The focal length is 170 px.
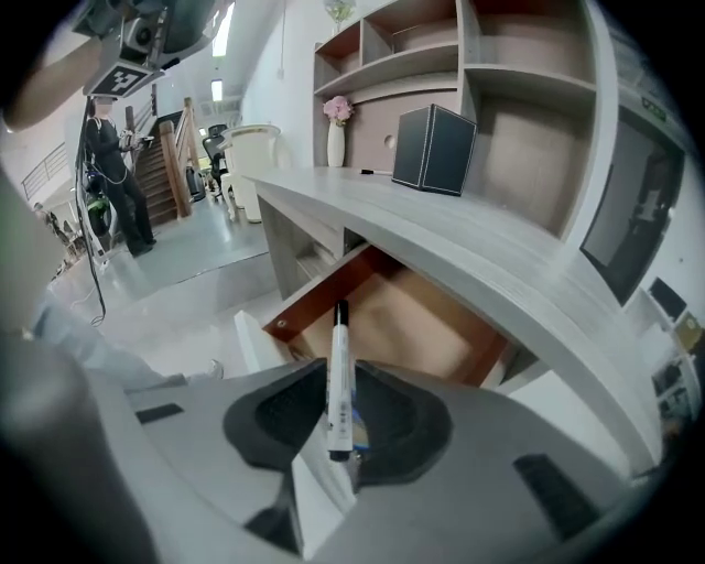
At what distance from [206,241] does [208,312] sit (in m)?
0.58

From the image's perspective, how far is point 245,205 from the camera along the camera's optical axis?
4.256ft

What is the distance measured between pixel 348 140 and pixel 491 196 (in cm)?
63.4

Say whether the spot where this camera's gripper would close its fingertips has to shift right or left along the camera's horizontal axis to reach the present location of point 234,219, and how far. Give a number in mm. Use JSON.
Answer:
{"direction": "left", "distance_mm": 1111}

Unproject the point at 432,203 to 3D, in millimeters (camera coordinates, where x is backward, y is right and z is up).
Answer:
(-139, 81, 74)

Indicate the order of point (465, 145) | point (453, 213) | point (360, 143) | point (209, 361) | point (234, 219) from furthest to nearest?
point (234, 219), point (209, 361), point (360, 143), point (465, 145), point (453, 213)

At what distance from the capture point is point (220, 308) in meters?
0.91

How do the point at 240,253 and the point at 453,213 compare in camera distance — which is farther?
the point at 240,253

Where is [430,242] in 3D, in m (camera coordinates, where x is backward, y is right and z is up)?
(-0.068, 0.037, 0.017)

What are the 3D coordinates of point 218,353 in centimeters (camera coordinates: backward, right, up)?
(-73.6, -70.5, -39.5)

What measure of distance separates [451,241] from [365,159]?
725 millimetres

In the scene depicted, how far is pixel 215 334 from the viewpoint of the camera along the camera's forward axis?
2.658ft

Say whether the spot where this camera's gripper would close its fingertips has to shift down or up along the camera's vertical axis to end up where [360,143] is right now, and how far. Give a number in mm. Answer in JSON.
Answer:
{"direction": "up", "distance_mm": 630}

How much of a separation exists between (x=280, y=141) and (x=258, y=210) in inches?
28.09

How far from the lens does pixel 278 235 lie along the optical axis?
0.74 meters

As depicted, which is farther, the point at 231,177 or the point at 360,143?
the point at 231,177

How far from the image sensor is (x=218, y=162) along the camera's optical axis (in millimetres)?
1809

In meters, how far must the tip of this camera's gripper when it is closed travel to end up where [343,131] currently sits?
0.85

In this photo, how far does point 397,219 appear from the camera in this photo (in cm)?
8.9

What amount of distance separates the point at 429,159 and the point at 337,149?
640mm

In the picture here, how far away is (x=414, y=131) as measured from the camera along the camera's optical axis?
0.558 feet

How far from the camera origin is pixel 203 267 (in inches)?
31.31

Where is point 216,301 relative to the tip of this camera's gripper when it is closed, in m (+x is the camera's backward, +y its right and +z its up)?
(-0.758, -0.796, -0.071)

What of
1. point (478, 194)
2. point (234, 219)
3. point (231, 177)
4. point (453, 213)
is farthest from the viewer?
point (234, 219)

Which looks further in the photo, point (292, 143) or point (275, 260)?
point (292, 143)

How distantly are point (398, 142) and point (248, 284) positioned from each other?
1.03 m

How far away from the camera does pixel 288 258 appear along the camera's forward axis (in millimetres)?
849
